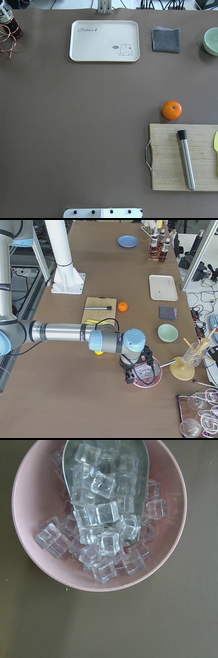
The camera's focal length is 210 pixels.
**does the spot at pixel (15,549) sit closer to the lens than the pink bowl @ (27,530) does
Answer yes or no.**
no

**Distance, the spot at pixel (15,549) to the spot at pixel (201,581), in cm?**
around 30.8 cm

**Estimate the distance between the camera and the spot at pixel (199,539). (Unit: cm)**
around 33.8 cm

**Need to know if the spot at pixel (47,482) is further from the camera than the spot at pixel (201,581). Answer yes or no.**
no

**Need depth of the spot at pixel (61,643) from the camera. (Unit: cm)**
around 34.8 cm

